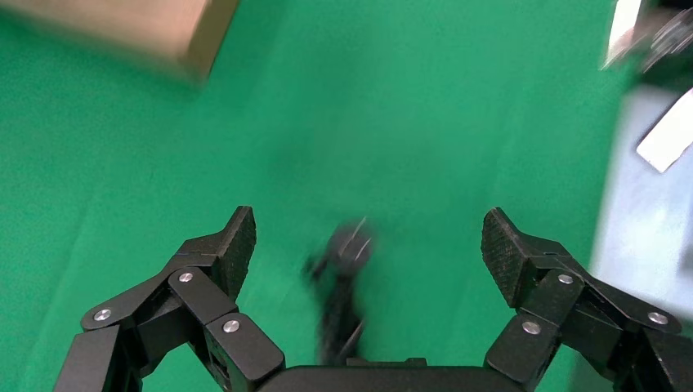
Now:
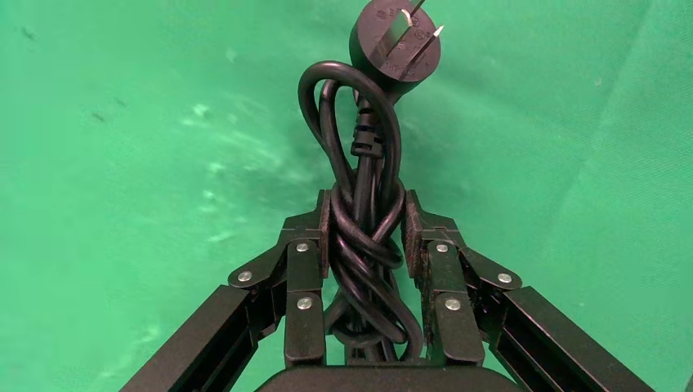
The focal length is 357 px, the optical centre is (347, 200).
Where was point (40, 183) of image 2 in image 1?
hidden
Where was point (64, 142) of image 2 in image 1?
hidden
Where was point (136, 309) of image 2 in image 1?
out of view
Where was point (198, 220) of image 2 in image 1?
hidden
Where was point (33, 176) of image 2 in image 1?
hidden
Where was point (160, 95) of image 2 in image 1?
hidden
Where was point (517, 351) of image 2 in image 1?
on the gripper
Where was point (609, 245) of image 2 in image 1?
hidden
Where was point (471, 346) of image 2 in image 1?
on the gripper
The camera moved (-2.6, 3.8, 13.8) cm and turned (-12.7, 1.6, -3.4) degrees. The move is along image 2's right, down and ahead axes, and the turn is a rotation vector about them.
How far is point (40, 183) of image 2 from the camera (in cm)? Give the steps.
In image 1: hidden, so can't triangulate
Depth: about 21.8 cm
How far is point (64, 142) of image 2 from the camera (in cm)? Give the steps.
In image 1: hidden, so can't triangulate
Depth: about 21.6 cm
